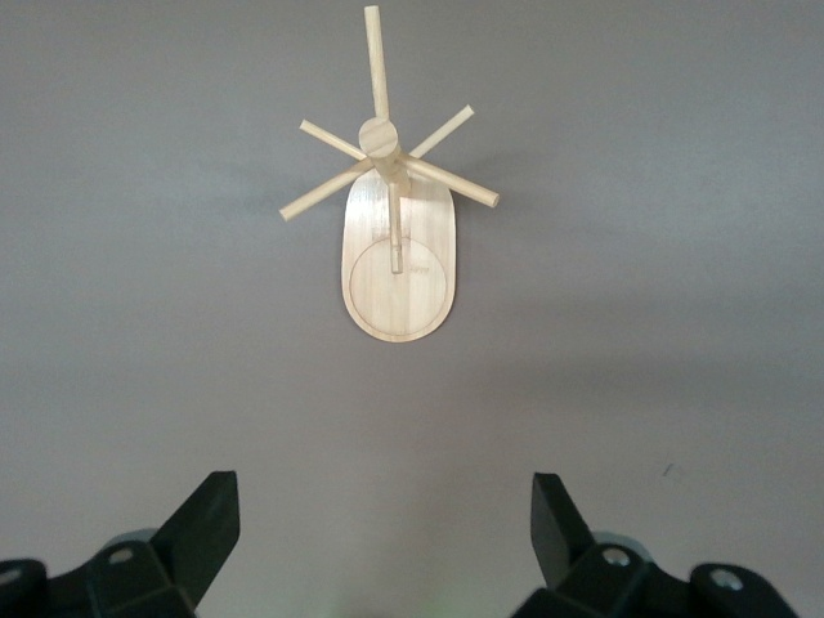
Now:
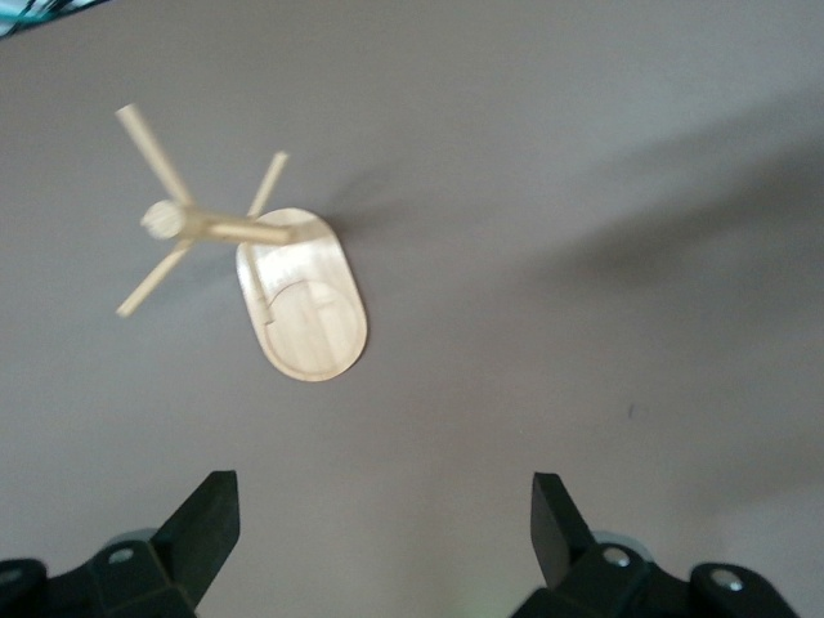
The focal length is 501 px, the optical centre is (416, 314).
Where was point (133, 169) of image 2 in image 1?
[275, 66]
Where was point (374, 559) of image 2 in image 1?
[373, 527]
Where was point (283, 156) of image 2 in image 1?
[469, 112]
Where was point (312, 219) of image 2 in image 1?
[439, 180]
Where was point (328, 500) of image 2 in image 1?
[351, 457]
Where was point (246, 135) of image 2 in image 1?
[401, 74]
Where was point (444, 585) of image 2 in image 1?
[431, 573]
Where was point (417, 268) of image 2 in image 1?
[520, 265]
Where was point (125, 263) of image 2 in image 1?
[233, 157]
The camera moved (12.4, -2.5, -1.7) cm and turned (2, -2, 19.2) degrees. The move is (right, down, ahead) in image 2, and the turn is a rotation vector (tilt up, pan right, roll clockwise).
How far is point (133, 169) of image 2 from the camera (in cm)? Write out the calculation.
Match in image 1: (275, 66)
Lens distortion: small
Corrected for the turn = (275, 66) rotated by (-2, 2, -19.2) degrees = (227, 145)
Disparity in x = 227 - 133 = 94 px
Pixels from centre = 227 - 416 = -189 px
Depth = (focal length × move right - pixels from centre × move ahead) / disparity = (501 × 12.4 - (-189) × (-1.7)) / 94 = (6212.4 - 321.3) / 94 = 5891.1 / 94 = 62.7 cm
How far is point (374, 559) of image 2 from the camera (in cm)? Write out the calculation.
Match in image 1: (373, 527)
Lens distortion: small
Corrected for the turn = (373, 527) rotated by (-2, 2, -19.2) degrees = (466, 547)
Disparity in x = 466 - 374 = 92 px
Pixels from centre = 466 - 416 = 50 px
Depth = (focal length × move right - pixels from centre × move ahead) / disparity = (501 × 12.4 - 50 × (-1.7)) / 92 = (6212.4 - (-85)) / 92 = 6297.4 / 92 = 68.5 cm
